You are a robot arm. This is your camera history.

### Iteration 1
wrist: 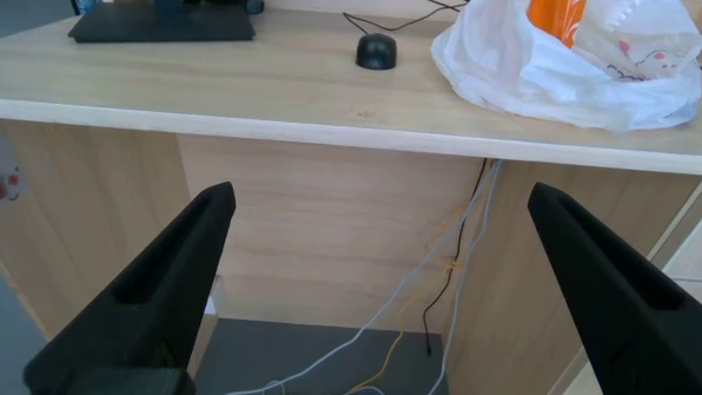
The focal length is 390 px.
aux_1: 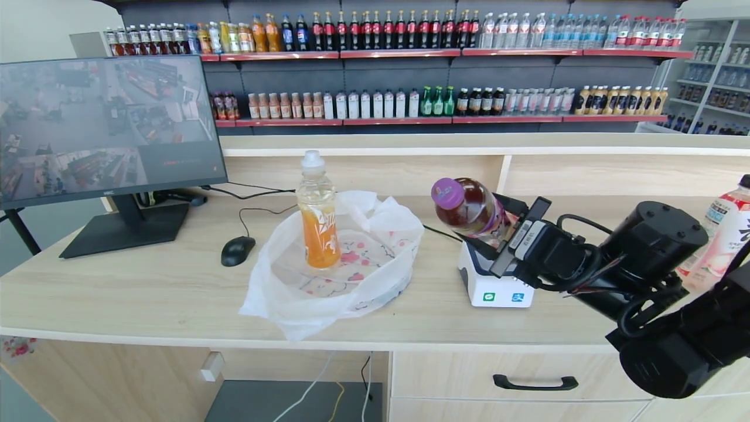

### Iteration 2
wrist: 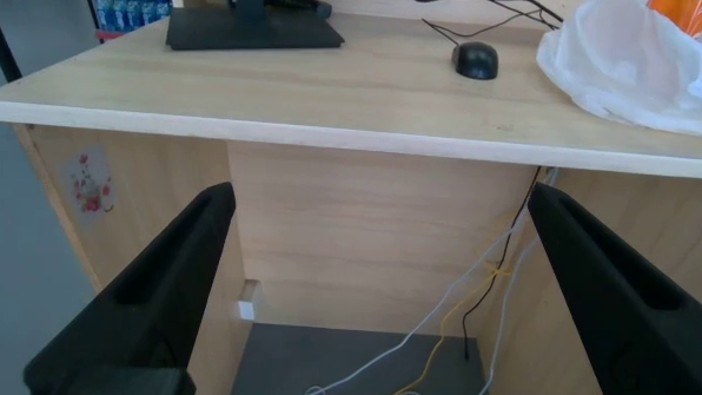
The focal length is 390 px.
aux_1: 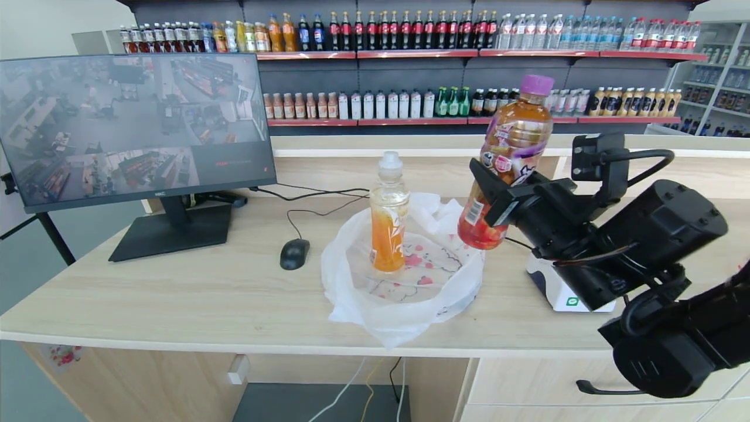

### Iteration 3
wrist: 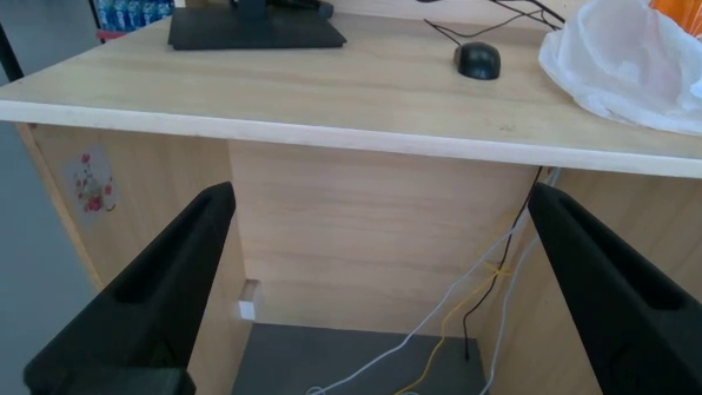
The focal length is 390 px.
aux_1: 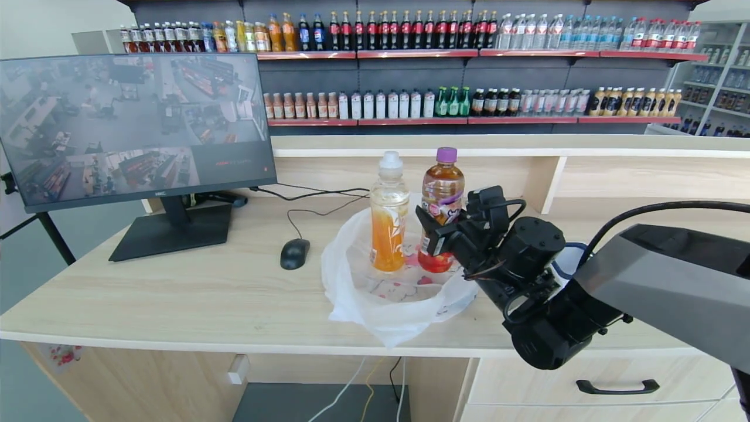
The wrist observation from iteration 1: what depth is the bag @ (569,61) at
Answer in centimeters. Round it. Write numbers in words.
Thirty centimetres.
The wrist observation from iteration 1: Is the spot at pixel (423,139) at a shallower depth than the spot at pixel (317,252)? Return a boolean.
True
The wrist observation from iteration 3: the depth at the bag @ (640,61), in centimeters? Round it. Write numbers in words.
Thirty-five centimetres.
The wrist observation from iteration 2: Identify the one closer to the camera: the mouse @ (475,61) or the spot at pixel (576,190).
The mouse @ (475,61).
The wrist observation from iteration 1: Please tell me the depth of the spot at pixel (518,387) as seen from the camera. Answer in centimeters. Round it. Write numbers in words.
Sixty-nine centimetres.
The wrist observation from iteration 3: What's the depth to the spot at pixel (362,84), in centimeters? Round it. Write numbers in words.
Forty-two centimetres.
